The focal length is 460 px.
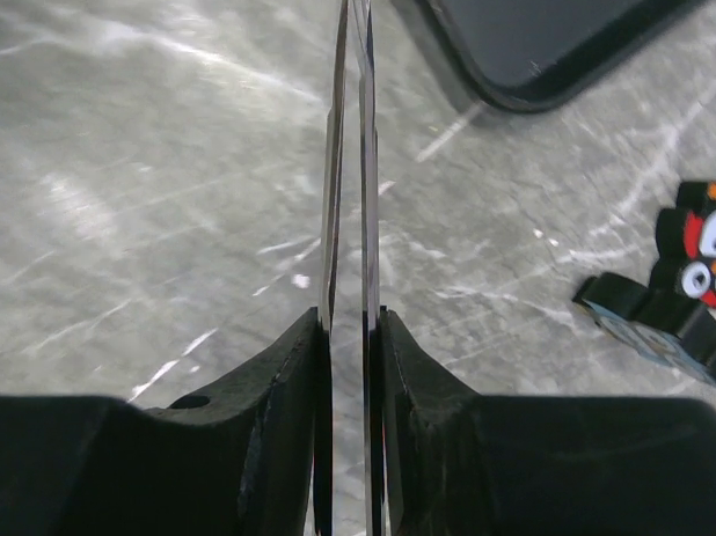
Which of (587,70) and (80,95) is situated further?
(587,70)

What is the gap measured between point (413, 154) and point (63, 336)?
0.169m

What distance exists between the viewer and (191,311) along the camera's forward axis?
0.657 feet

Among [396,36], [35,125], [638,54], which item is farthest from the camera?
[638,54]

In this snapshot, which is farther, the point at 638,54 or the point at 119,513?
the point at 638,54

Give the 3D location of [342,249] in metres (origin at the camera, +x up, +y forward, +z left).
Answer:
(0.009, 0.210, 0.007)

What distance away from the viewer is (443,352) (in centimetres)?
23.0

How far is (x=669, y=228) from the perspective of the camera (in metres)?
0.237

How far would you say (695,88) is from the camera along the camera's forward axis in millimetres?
235

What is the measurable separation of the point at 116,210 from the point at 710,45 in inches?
11.90

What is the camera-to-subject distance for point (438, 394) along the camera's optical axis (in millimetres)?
80

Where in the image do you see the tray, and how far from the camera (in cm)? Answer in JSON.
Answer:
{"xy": [568, 34], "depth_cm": 21.3}

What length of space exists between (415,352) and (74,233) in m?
0.154

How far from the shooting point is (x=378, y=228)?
8.32 inches

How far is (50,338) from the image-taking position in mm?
190

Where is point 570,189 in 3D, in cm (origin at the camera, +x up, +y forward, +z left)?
(4.0, 22.9, -10.9)

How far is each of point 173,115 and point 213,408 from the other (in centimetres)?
15.0

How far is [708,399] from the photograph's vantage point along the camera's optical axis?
10.93 inches
